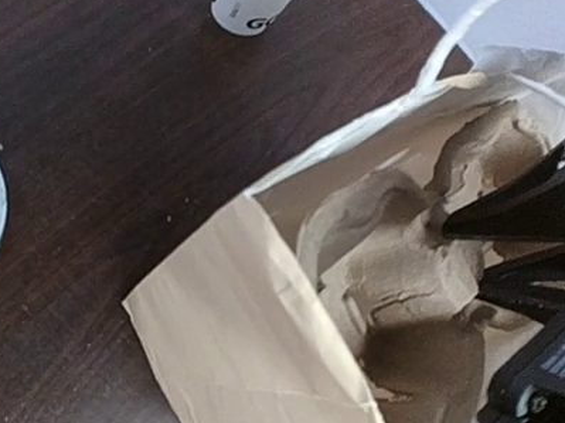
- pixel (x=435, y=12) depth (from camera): 62.0 cm
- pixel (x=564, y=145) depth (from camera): 16.8 cm
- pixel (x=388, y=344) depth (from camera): 20.0 cm
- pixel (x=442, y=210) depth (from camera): 19.9 cm
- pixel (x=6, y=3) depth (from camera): 36.7 cm
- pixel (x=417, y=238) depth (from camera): 19.0 cm
